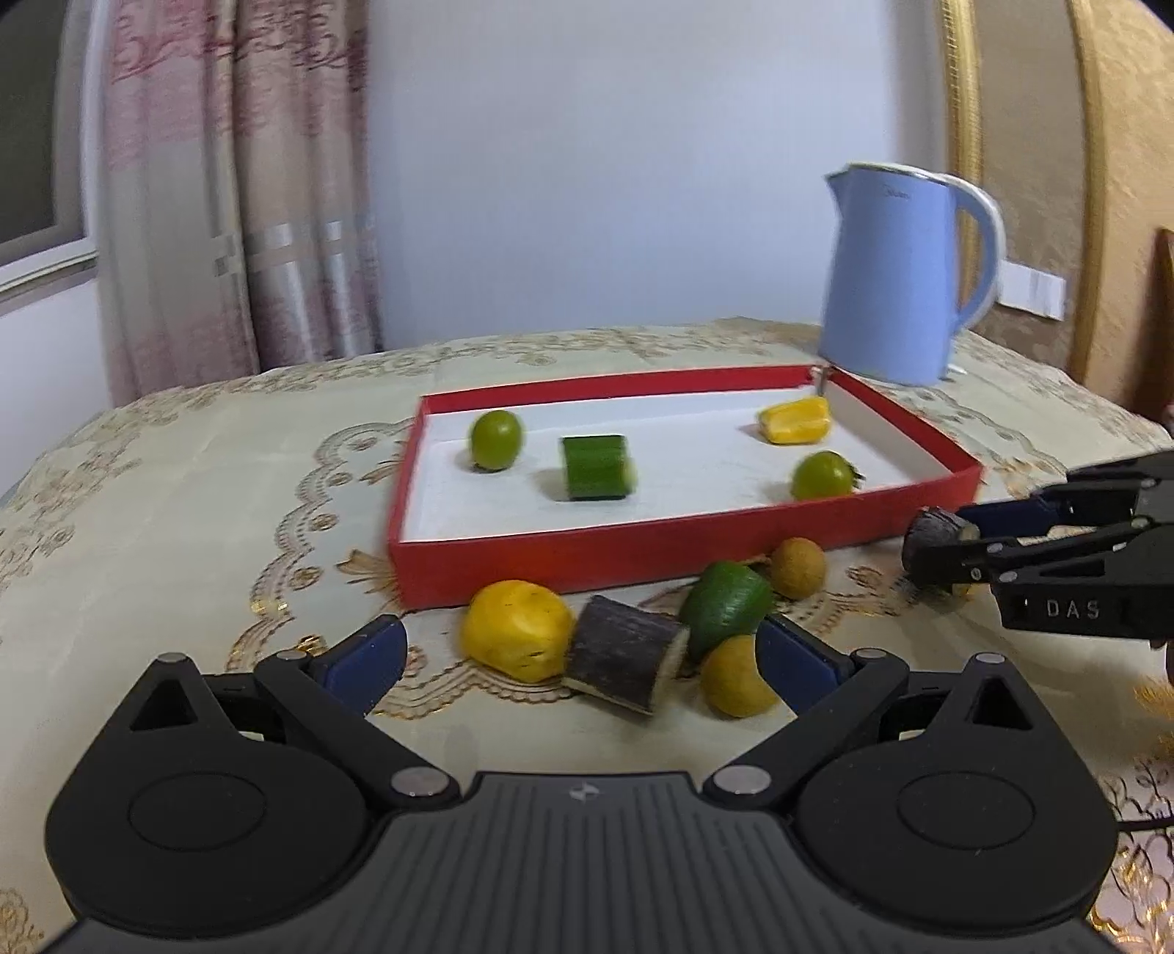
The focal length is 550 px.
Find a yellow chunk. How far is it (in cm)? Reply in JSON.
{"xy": [518, 639], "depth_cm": 18.5}
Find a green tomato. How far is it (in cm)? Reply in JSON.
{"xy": [496, 439], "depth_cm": 31.5}
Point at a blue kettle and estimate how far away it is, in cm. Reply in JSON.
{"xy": [899, 275], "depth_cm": 45.9}
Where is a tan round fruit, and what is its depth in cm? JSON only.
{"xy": [798, 567], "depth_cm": 22.0}
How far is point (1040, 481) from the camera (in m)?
0.31
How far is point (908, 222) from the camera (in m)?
0.43
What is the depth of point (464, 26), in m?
0.89
